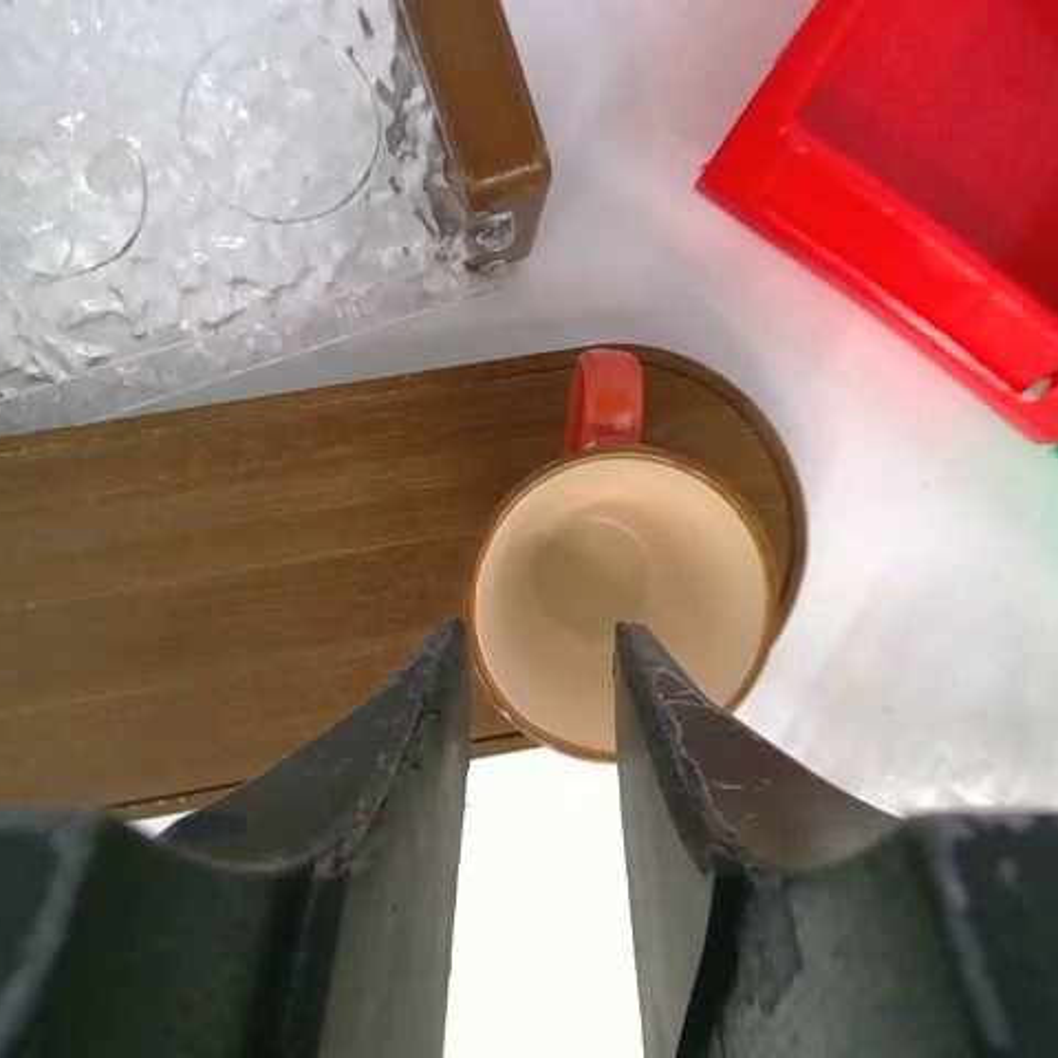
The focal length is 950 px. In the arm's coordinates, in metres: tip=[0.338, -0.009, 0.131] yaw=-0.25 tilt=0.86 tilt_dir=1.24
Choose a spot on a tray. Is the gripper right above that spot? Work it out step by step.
Tray: pixel (69, 616)
Where the gripper would land: (523, 617)
Gap right in the picture ≈ -0.110 m
Gap up in the picture ≈ -0.004 m
Picture right, in the arm's axes = (cos(yaw), sin(yaw)) = (cos(-0.25), sin(-0.25)) = (0.969, -0.247)
Picture up, in the arm's axes = (-sin(yaw), cos(yaw)) = (0.247, 0.969)
Move = gap right × picture right + gap up × picture up = -0.110 × (0.969, -0.247) + (-0.004) × (0.247, 0.969) = (-0.108, 0.023) m
New position = tip + move = (0.338, -0.009) + (-0.108, 0.023) = (0.230, 0.014) m
Length of the move = √((-0.108)² + 0.023²) = 0.110 m
Lined up (within 0.02 m)? 0.110 ≥ 0.02, so no
